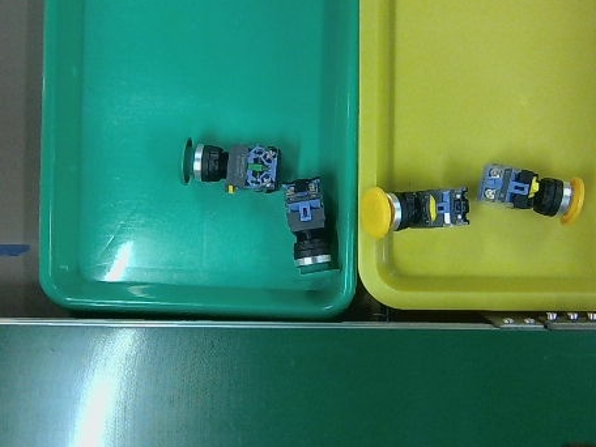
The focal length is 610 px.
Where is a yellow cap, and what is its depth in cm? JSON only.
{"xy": [374, 208], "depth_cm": 44.7}
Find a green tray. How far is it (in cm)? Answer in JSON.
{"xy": [203, 35], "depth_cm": 49.5}
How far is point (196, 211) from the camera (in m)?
0.502
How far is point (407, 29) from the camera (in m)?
0.488
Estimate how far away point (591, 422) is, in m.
0.428
